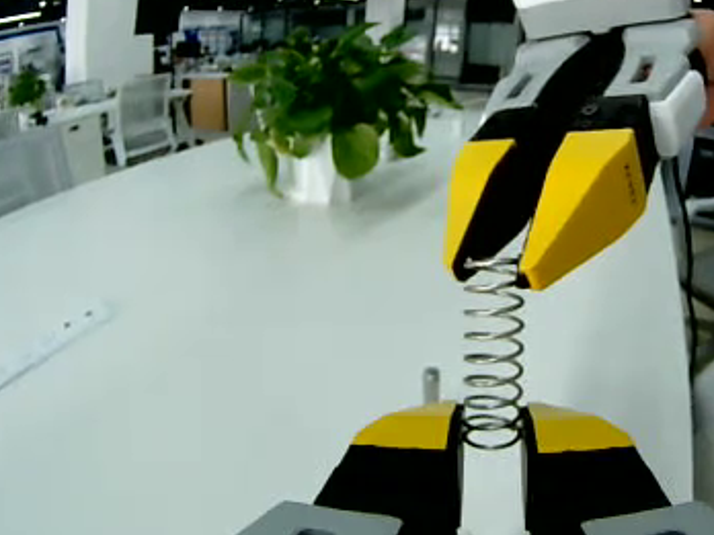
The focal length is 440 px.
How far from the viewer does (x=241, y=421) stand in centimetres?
32.9

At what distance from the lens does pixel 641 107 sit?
102 mm

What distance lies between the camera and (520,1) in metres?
0.16

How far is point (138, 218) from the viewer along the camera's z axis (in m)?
0.71

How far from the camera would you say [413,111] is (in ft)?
2.34

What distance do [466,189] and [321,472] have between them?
239mm

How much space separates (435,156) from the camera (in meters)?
1.02

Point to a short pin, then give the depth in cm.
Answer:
[429, 382], 28.8 cm

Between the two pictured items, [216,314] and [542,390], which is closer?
[542,390]

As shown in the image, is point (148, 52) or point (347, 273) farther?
point (148, 52)

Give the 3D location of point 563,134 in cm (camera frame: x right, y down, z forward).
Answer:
(7.4, -4.9, 14.0)

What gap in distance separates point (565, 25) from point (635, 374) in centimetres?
32.3

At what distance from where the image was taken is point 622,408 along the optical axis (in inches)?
11.80

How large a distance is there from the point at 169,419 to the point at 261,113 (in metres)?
0.54

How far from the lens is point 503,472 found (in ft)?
0.89

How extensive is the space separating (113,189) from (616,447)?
100.5 cm

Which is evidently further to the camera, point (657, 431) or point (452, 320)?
point (452, 320)

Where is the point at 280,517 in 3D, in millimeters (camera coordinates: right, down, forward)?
(-16, 44, 67)
